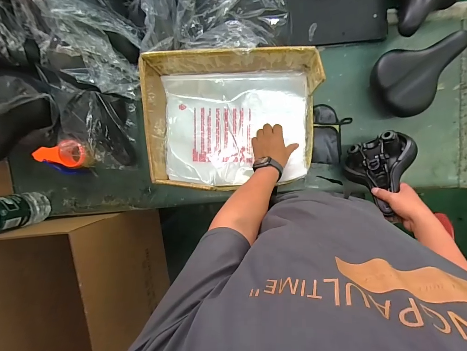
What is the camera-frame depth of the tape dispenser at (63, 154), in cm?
76.1
